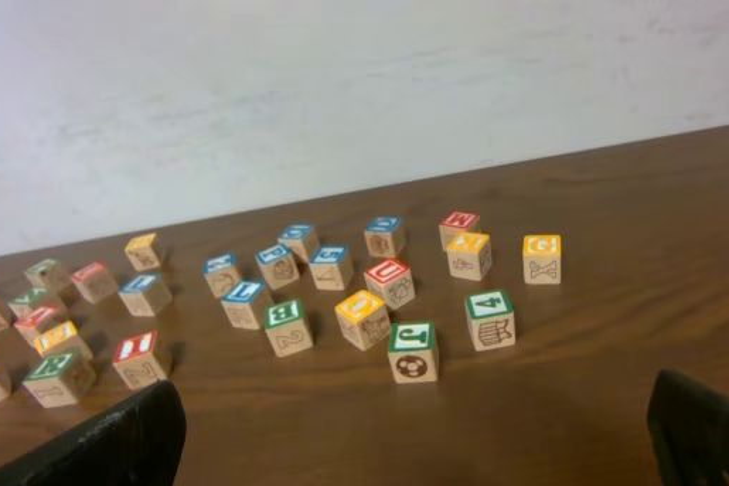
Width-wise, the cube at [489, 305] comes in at 3.3cm.
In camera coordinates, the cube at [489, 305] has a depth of 33.1cm.
